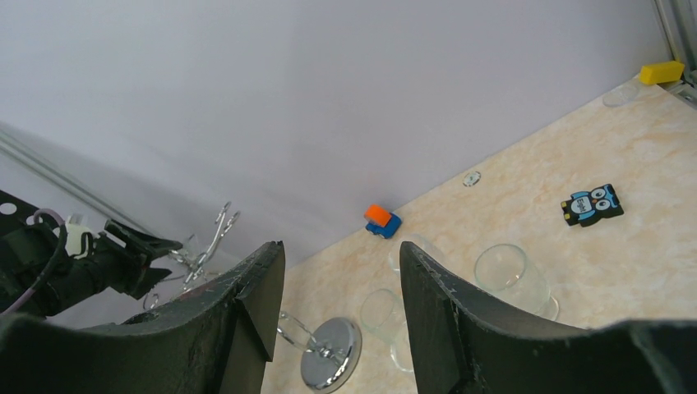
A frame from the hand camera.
Width-wise, the owl toy near (591, 205) comes in at 2 inches.
